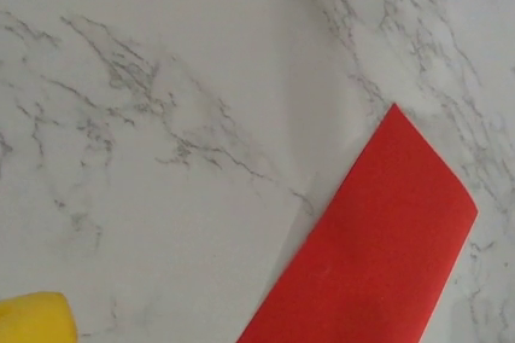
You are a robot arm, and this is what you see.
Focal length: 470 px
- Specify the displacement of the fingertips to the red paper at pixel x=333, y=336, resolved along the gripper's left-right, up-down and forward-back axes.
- right: 11 mm / down: 110 mm / forward: 94 mm
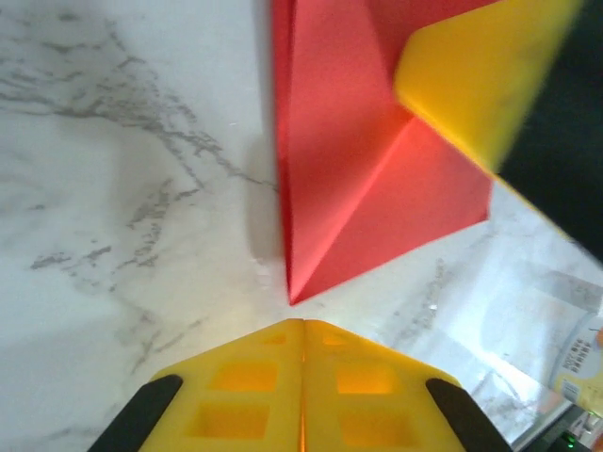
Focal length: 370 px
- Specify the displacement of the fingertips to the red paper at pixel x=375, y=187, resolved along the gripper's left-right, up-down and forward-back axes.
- right: 20 mm / up: 30 mm / forward: 29 mm
